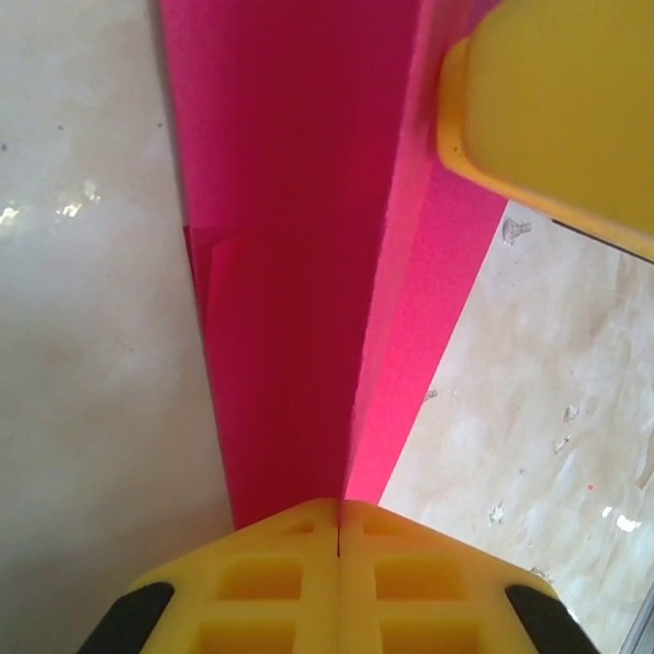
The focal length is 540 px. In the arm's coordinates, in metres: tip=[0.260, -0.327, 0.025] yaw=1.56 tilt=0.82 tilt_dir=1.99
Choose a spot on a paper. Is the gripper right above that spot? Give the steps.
Paper: pixel (290, 273)
Going straight down, the gripper lands at: (300, 506)
Offset right in the image: about -0.007 m
Offset up in the image: about 0.044 m
Image right, in the arm's axes = (cos(yaw), sin(yaw)) = (cos(1.56), sin(1.56)) = (0.011, 1.000)
Image up, in the arm's axes = (-sin(yaw), cos(yaw)) = (-1.000, 0.011)
Move = offset right * image right + offset up * image up = -0.007 * (0.011, 1.000) + 0.044 * (-1.000, 0.011) = (-0.044, -0.007) m
Target = tip + move = (0.260, -0.327) + (-0.044, -0.007) = (0.216, -0.334) m
Length of the move = sqrt((-0.044)^2 + (-0.007)^2) = 0.045 m
Lined up (within 0.02 m)? 0.045 >= 0.02, so no
